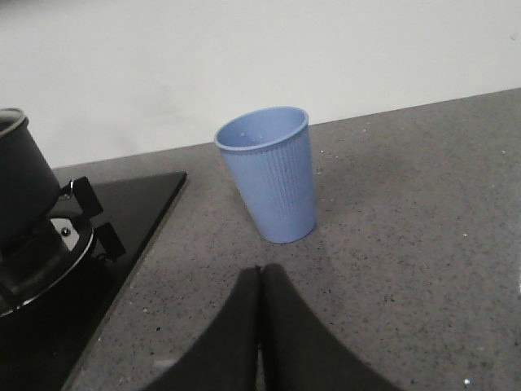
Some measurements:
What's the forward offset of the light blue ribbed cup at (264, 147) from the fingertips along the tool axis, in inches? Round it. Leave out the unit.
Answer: 7
